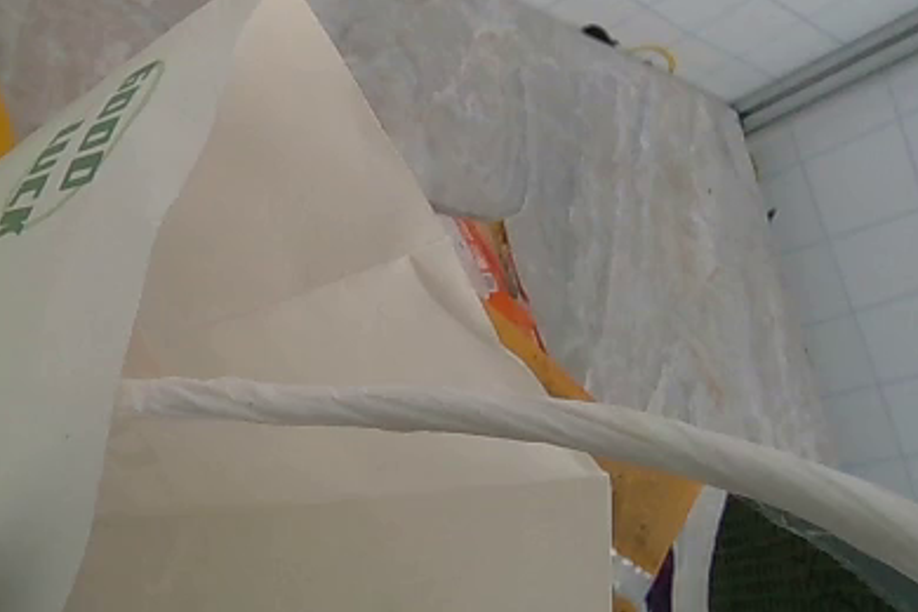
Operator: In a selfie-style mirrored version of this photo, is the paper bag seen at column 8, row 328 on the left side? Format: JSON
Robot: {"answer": "no"}
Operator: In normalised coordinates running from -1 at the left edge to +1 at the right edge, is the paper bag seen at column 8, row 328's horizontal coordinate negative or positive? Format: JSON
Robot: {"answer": "negative"}
